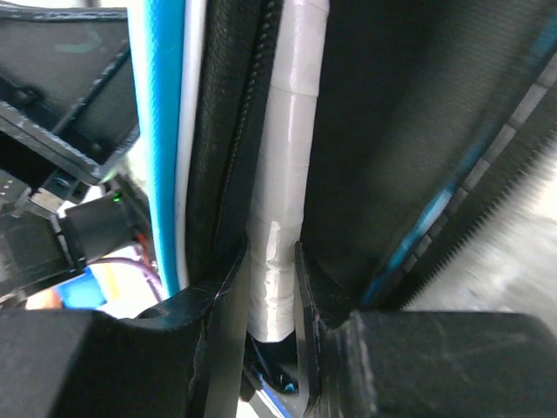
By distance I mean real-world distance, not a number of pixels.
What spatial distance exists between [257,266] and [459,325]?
8.3 cm

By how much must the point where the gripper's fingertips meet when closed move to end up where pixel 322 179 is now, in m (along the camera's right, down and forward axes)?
(0.020, -0.029, -0.012)

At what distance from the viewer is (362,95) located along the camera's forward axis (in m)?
0.110

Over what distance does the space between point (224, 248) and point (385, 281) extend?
6.2 cm

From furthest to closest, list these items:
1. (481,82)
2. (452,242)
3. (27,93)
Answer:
(27,93), (452,242), (481,82)

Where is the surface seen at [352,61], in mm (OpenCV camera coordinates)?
(22, -46, 108)

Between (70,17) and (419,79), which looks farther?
(70,17)

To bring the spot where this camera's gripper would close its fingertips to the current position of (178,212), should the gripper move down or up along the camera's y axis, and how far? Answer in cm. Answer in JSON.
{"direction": "up", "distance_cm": 1.7}

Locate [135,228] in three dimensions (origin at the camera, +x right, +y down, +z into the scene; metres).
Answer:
(-0.165, 0.023, 0.374)

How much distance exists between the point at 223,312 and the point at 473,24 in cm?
8.8

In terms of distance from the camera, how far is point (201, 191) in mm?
100

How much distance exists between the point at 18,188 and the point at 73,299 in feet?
2.761

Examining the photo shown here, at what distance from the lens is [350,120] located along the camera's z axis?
0.384ft

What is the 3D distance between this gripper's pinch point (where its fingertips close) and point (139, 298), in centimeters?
54.5

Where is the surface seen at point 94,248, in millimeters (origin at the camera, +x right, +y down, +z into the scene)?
(-197, 43, 350)

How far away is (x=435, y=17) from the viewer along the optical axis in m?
0.085

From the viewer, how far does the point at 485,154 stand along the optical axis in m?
0.088

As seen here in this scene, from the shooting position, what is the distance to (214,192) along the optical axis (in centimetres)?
10.3

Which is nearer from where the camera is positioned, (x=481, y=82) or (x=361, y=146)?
(x=481, y=82)

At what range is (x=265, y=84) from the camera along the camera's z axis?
94 mm

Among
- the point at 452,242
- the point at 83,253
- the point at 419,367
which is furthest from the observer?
the point at 83,253

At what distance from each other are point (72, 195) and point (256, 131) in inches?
3.38

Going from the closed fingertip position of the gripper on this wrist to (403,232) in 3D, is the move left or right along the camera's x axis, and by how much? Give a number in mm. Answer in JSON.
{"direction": "right", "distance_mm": 46}

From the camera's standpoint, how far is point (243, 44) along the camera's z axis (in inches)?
3.18

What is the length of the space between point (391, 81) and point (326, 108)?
0.091 feet

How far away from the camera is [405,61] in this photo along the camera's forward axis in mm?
95

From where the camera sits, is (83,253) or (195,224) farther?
(83,253)
